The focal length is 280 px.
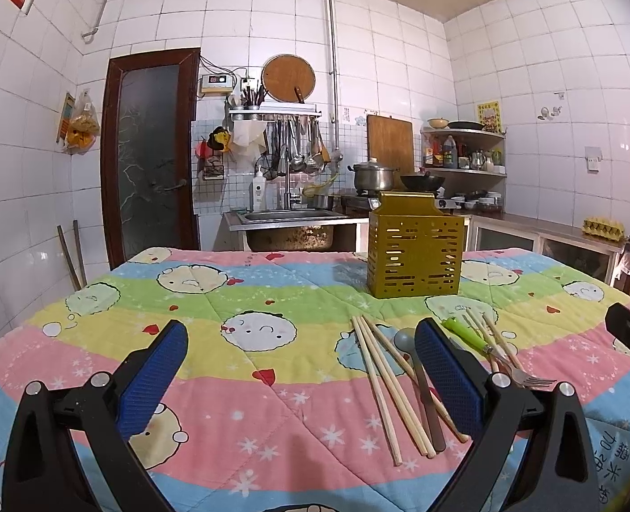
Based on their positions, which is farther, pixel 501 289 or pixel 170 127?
pixel 170 127

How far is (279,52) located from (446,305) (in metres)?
1.906

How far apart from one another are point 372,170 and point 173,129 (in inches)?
49.70

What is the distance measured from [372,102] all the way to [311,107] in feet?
1.770

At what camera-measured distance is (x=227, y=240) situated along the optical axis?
1.718m

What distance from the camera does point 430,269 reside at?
0.421 metres

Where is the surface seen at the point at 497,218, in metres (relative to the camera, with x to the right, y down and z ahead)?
(1.194, -0.227, 1.508)

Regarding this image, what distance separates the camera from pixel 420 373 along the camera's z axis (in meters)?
0.243

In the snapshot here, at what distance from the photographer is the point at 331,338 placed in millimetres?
317

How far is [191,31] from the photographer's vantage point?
49.70 inches

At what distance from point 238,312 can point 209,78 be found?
164.9cm

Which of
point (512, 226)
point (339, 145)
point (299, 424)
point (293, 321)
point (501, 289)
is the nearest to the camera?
point (299, 424)

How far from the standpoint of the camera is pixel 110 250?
4.801 feet

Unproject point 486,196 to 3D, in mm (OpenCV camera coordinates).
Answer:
(1433, -476, 1946)

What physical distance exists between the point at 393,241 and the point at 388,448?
11.99 inches

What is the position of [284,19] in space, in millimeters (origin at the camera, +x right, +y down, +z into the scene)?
(-193, -1715, 1449)

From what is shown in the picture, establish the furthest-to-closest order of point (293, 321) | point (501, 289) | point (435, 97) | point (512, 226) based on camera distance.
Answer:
1. point (435, 97)
2. point (512, 226)
3. point (501, 289)
4. point (293, 321)

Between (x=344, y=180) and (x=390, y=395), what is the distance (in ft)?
5.733

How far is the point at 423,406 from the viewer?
20.0cm

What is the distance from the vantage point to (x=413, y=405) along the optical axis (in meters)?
0.203

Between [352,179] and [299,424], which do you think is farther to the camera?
[352,179]

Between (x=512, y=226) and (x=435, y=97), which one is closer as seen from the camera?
(x=512, y=226)

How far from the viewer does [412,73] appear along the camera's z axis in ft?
6.267
